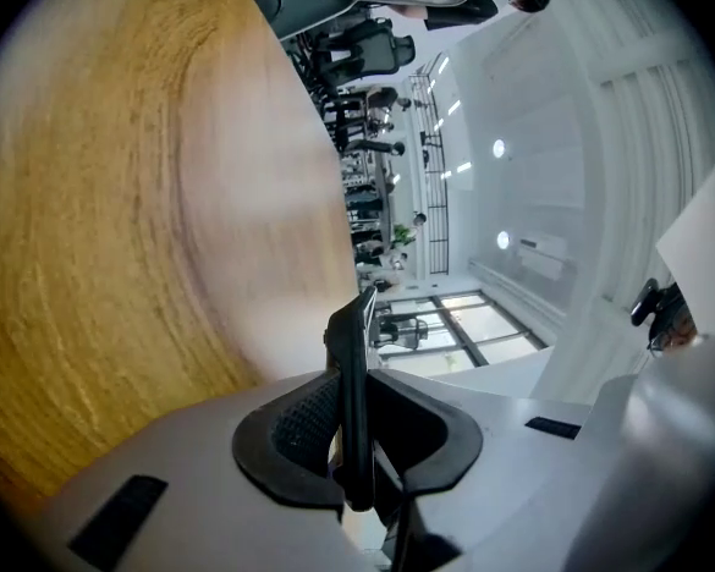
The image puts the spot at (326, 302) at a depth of 1.1 feet.
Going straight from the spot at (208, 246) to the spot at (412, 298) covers 20.7 feet.
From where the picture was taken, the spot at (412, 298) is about 20.0 feet away.
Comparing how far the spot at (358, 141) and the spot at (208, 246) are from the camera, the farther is the spot at (358, 141).
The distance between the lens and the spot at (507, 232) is 15.4 feet.
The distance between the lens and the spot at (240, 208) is 0.4 feet.
